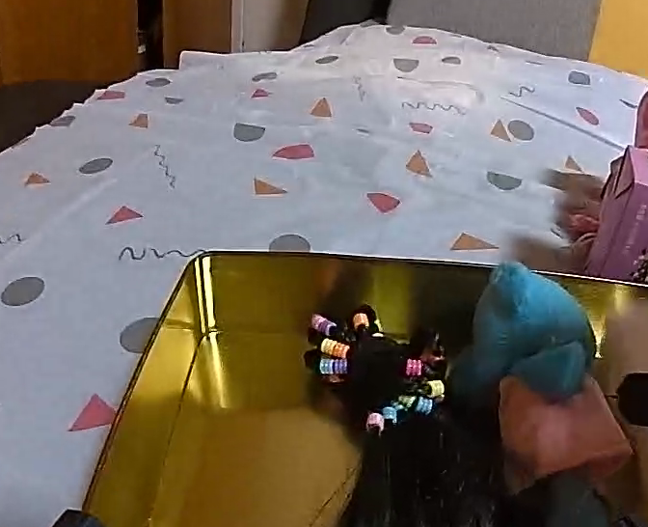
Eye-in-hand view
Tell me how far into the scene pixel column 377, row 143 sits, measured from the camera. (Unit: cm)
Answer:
53.4
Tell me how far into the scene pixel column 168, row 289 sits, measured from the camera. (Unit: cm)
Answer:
36.0
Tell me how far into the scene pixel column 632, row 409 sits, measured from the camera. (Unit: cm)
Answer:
18.7
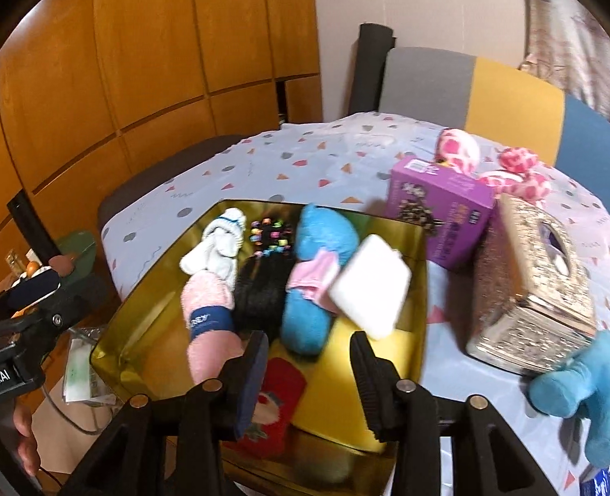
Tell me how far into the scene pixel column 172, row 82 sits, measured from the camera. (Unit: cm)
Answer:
69.6
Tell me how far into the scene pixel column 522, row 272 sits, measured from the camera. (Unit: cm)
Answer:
14.0
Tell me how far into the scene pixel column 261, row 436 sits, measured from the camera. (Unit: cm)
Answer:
12.5
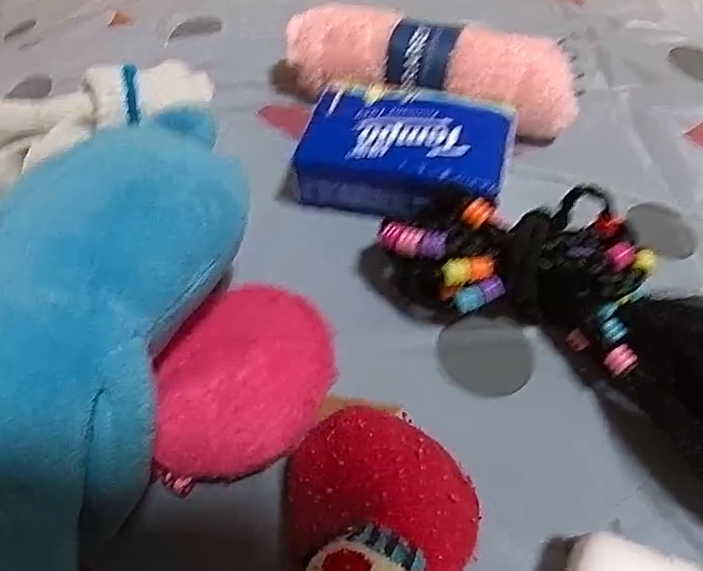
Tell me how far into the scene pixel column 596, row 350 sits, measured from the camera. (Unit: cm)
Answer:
16.8
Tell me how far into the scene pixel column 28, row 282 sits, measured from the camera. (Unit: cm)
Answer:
12.4
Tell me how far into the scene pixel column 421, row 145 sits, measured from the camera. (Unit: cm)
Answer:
20.3
